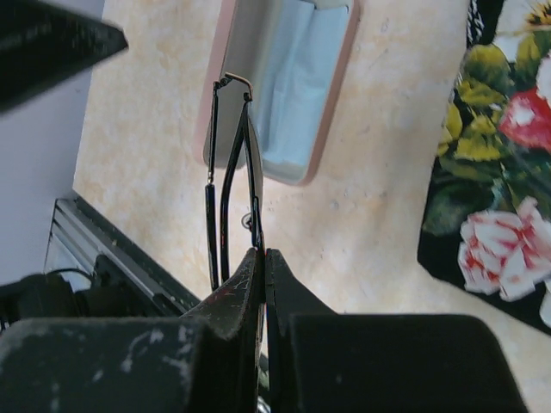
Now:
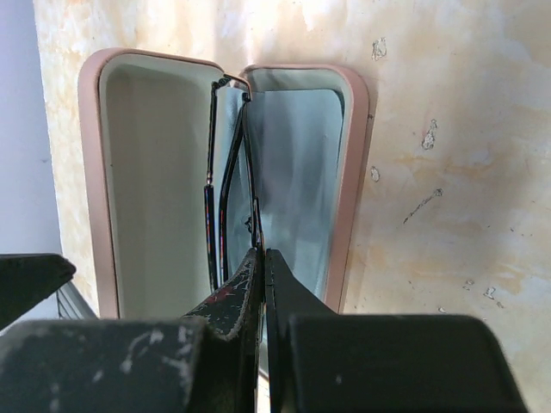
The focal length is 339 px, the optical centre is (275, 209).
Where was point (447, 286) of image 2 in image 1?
[386, 96]
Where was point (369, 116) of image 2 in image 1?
[359, 20]
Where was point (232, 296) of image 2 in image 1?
on the gripper
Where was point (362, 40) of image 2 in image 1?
out of view
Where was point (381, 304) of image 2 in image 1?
[353, 116]
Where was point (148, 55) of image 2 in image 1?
out of view
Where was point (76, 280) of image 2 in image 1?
[86, 191]
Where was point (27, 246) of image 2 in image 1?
[43, 162]
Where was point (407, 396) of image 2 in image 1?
on the gripper
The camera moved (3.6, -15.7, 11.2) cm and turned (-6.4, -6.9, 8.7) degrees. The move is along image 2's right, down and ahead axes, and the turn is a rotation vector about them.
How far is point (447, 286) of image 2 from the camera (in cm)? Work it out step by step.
Match in image 1: (386, 96)
Lens distortion: small
Corrected for the turn = (386, 96) rotated by (6.4, 6.9, -8.7) degrees = (416, 25)
Disparity in y = 25 - 286 = -261 px
Pixels from centre = 25 - 209 = -184 px
Depth = (focal length × move down - pixels from centre × move ahead) / disparity = (339 × (-15.7) - (-184) × 11.2) / (-261) = (-5322.3 - (-2060.8)) / (-261) = -3261.5 / (-261) = 12.5 cm
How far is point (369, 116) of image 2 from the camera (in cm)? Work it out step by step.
Match in image 1: (359, 20)
Lens distortion: small
Corrected for the turn = (359, 20) rotated by (6.4, 6.9, -8.7) degrees = (376, -56)
Disparity in y = -56 - 116 = -172 px
Pixels from centre = -56 - 209 = -265 px
Depth = (focal length × move down - pixels from centre × move ahead) / disparity = (339 × (-15.7) - (-265) × 11.2) / (-172) = (-5322.3 - (-2968)) / (-172) = -2354.3 / (-172) = 13.7 cm
